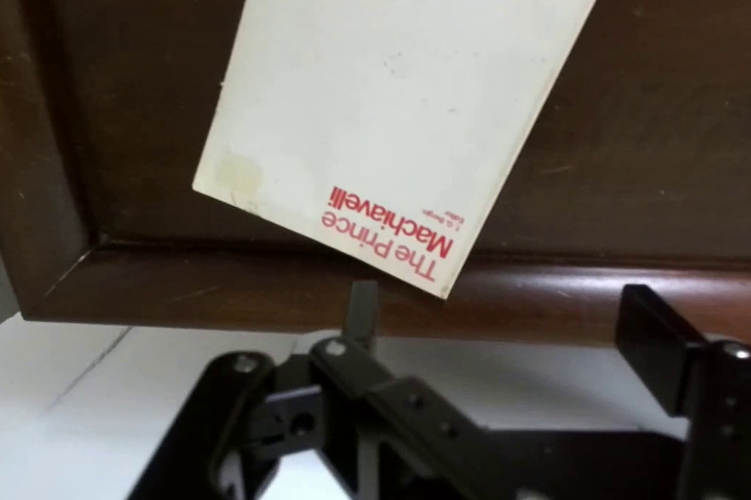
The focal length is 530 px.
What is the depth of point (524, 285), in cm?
25.0
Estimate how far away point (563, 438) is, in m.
0.093
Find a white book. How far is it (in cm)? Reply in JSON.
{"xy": [395, 98], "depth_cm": 21.4}
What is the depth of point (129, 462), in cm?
36.5
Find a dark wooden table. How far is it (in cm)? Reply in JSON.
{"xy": [710, 162], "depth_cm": 23.0}
